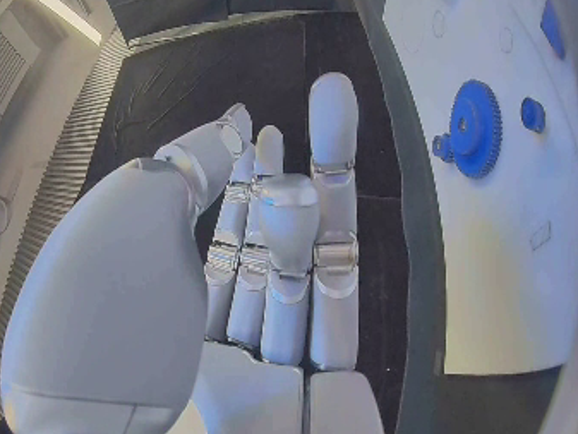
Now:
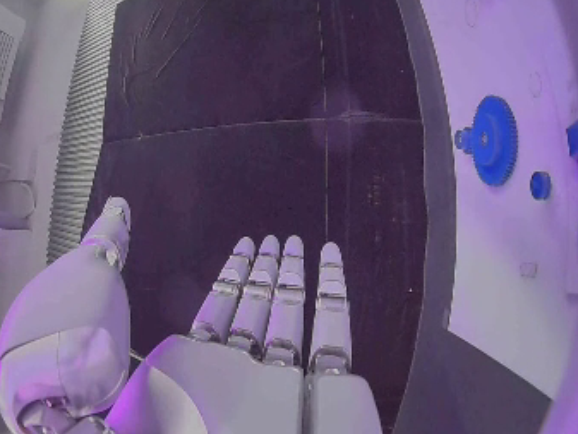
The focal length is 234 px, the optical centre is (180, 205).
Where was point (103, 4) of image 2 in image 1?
[112, 56]
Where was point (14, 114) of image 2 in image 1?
[8, 132]
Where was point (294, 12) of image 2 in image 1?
[283, 90]
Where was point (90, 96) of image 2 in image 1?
[82, 135]
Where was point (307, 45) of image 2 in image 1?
[293, 120]
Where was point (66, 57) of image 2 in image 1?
[68, 95]
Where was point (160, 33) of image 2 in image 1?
[158, 91]
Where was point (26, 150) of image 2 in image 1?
[12, 170]
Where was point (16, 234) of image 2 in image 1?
out of view
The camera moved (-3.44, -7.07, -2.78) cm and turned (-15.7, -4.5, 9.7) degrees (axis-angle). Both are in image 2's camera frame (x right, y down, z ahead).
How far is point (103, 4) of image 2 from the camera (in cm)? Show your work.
Match in image 1: (112, 56)
Lens distortion: too large to triangulate
Depth by eye ≈ 124.0 cm
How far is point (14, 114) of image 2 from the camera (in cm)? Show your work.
Match in image 1: (8, 132)
Lens distortion: too large to triangulate
Depth by eye ≈ 145.1 cm
